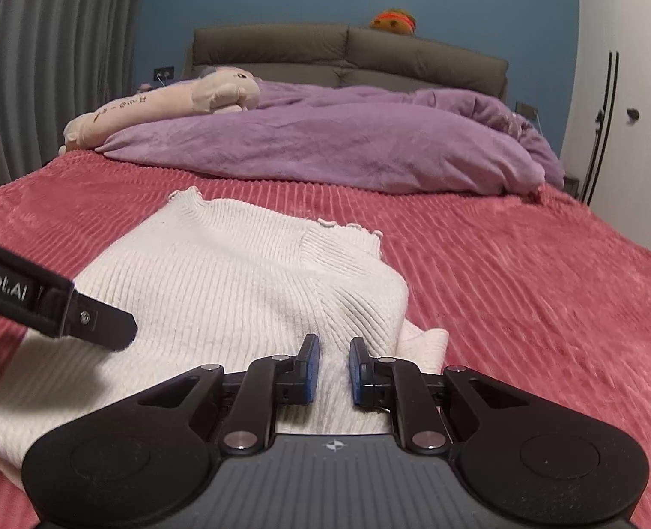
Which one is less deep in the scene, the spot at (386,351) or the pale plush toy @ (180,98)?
The spot at (386,351)
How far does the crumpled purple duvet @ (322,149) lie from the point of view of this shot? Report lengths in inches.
Approx. 20.2 inches
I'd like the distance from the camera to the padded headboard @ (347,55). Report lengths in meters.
Approx. 1.378 meters
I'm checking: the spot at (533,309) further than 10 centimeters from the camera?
Yes
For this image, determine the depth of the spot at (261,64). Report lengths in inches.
Approx. 55.9 inches
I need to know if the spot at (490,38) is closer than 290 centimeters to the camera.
Yes
